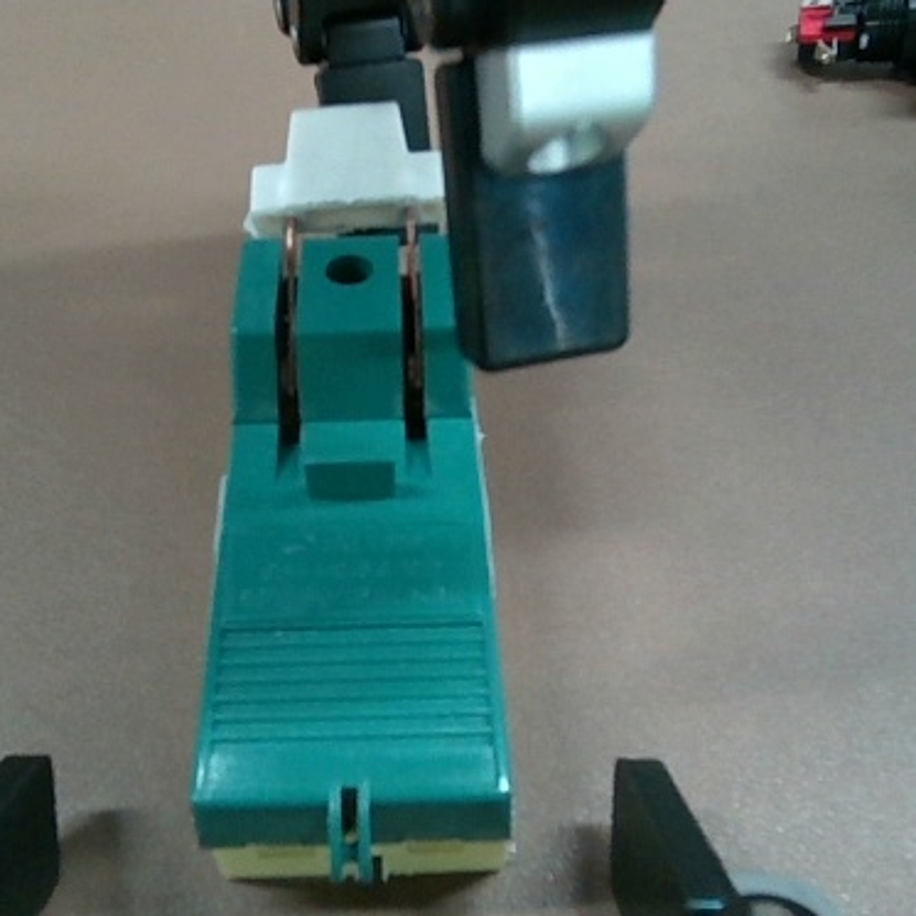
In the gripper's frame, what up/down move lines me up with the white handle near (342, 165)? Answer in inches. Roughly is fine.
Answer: up by 5
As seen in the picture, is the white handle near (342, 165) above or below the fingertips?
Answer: above
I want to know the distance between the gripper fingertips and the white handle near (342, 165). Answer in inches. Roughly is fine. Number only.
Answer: 5
